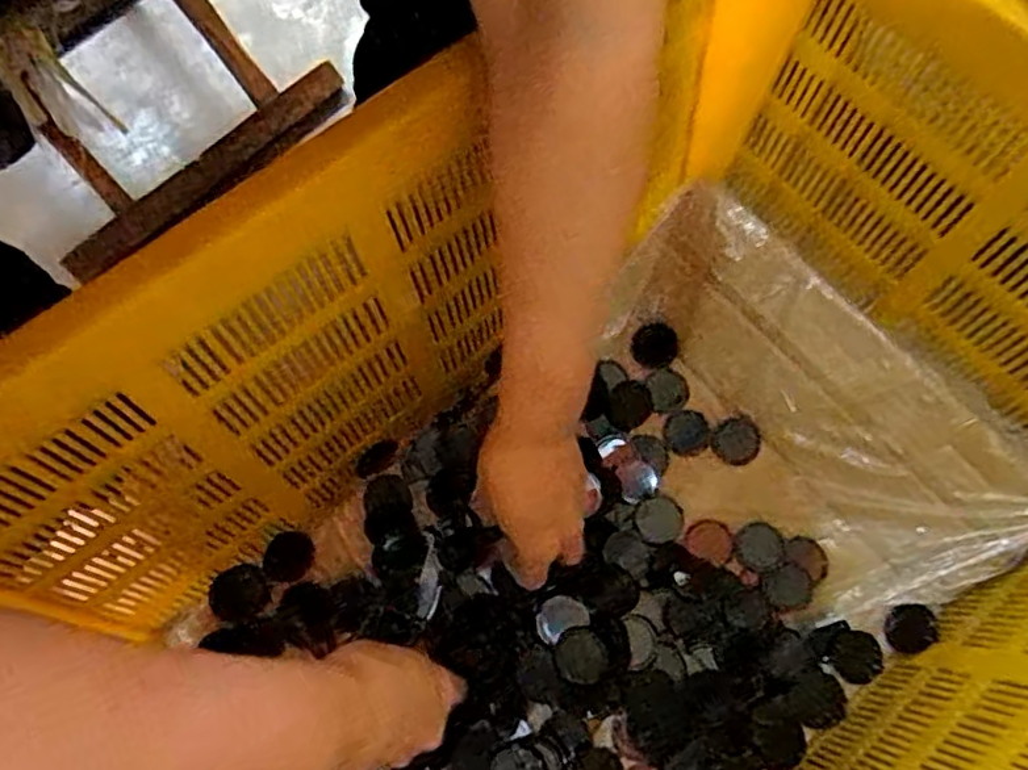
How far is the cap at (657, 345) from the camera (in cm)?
57.7
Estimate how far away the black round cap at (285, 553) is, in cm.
52.6
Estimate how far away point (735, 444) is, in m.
0.561
